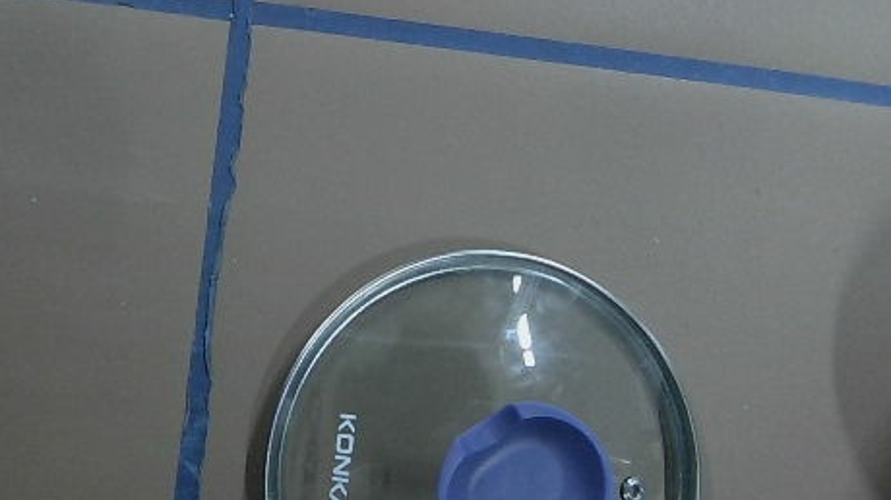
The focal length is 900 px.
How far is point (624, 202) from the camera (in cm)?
38.5
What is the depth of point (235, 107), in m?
0.365
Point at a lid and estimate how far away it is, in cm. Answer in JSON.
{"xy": [483, 454], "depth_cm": 31.2}
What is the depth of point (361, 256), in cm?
36.4
